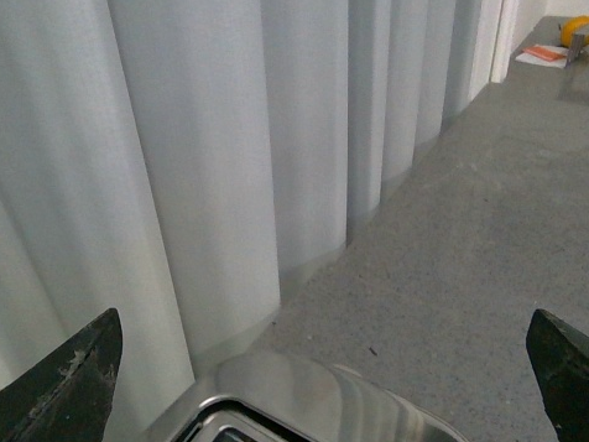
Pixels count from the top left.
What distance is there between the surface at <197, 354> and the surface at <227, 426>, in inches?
Estimated: 11.9 in.

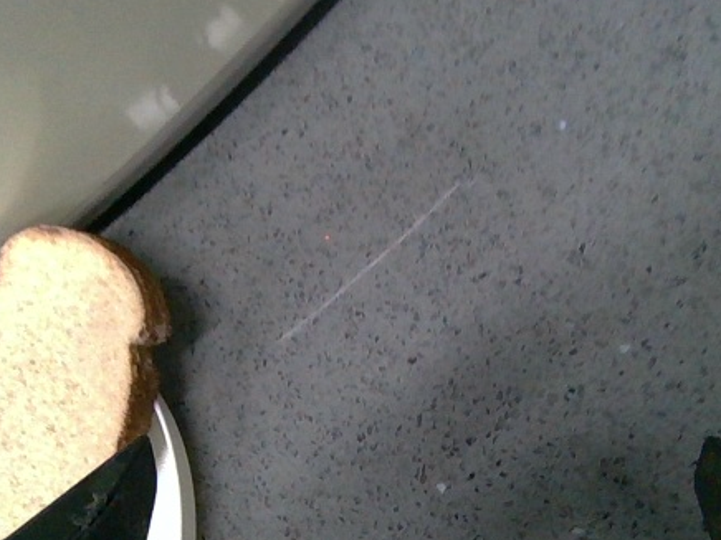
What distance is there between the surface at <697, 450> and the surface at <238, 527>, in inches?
Estimated: 6.1 in.

